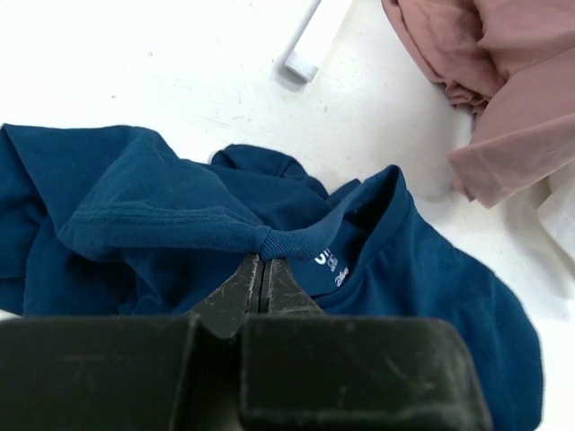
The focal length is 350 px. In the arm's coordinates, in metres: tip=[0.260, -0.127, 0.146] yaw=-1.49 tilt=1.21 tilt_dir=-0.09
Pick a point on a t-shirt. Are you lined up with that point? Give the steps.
T-shirt: at (431, 296)
Where the gripper would land if lowered straight down: (202, 287)
Offset right in the picture ~ 0.152 m
Offset up in the picture ~ -0.007 m
Picture right, in the arm's axes = (cos(yaw), sin(yaw)) = (cos(-1.49), sin(-1.49)) = (0.081, -0.997)
Picture up, in the arm's axes = (-sin(yaw), cos(yaw)) = (0.997, 0.081)
Move = offset right * picture right + offset up * picture up = 0.152 * (0.081, -0.997) + (-0.007) * (0.997, 0.081) = (0.005, -0.152) m
Target = tip + move = (0.260, -0.127) + (0.005, -0.152) = (0.265, -0.279) m
Distance to move = sqrt(0.005**2 + (-0.152)**2) = 0.152 m
Lined up (within 0.02 m)? 0.152 >= 0.02, so no
